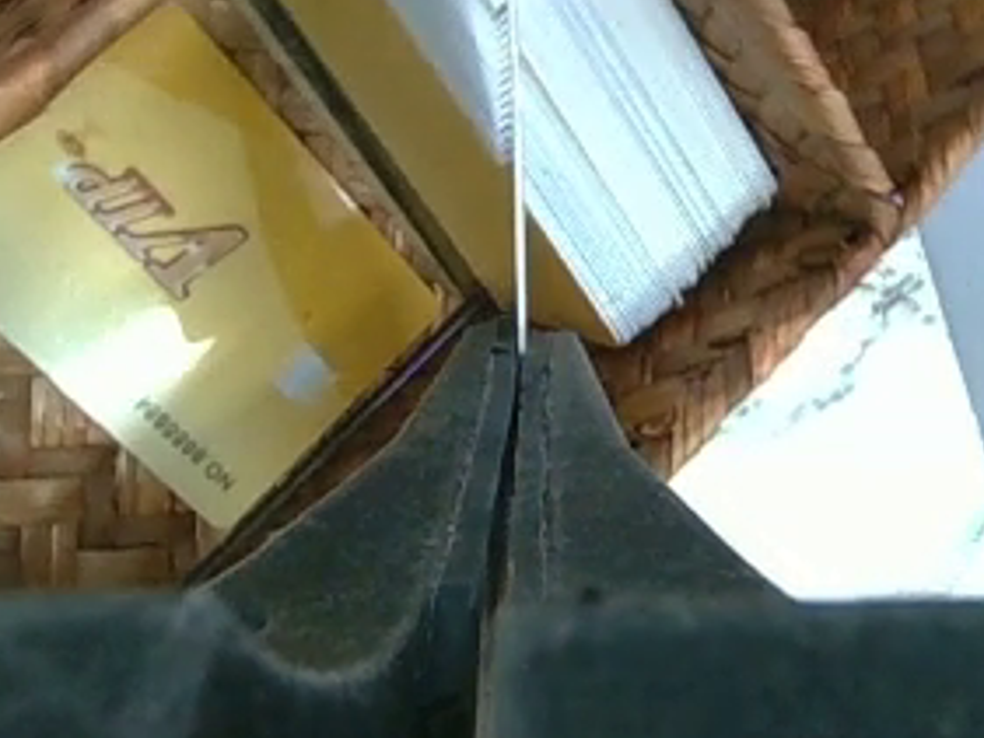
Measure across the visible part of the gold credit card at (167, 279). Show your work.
Physical size ≈ 5.3 cm
Edge pixels: (57, 382), (305, 151)
Size in the image = √((305 - 57)² + (382 - 151)²) = 339 px
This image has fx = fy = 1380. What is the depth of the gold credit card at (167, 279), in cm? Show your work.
Distance = focal length · physical size / size in the image = 1380 · 5.3 / 339 = 21.6 cm
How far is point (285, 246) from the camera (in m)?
0.229
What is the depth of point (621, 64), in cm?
19.4
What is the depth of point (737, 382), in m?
0.190
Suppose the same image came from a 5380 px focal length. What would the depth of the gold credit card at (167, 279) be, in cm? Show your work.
Distance = focal length · physical size / size in the image = 5380 · 5.3 / 339 = 84.1 cm
